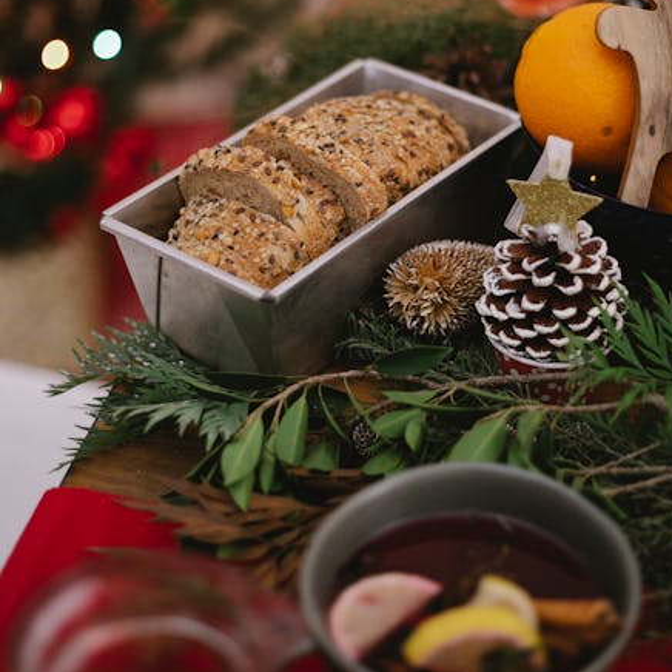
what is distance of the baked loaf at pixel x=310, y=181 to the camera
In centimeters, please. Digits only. 90.7
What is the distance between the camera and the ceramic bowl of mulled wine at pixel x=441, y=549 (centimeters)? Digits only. 71.3
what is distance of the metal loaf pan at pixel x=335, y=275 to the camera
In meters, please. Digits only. 0.861
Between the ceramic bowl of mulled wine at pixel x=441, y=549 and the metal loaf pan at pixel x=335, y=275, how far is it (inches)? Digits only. 7.5
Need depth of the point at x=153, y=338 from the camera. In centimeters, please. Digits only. 87.9
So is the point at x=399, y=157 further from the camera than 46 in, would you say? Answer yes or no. no
